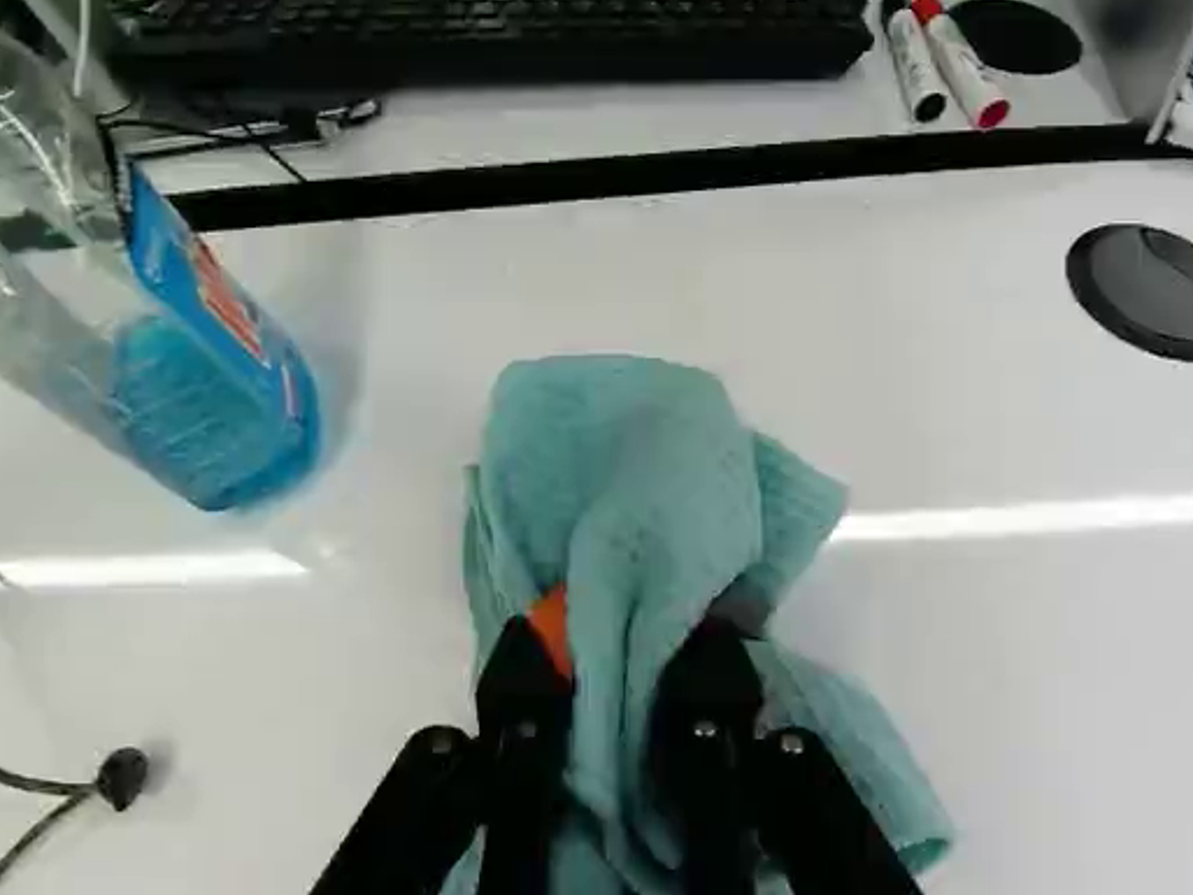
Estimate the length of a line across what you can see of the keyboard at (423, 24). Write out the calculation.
Real size: about 43.4 cm
Opposite edges: (128, 31), (860, 15)
Size in the image = sqrt((860 - 128)^2 + (31 - 15)^2) = 732 px
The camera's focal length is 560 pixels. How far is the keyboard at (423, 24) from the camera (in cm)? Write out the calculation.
Depth = focal length * real size / size in the image = 560 * 43.4 / 732 = 33.2 cm
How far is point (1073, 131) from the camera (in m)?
0.316
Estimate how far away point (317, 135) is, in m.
0.318
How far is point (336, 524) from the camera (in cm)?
23.1
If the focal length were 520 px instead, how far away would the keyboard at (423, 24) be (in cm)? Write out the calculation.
Depth = focal length * real size / size in the image = 520 * 43.4 / 732 = 30.8 cm
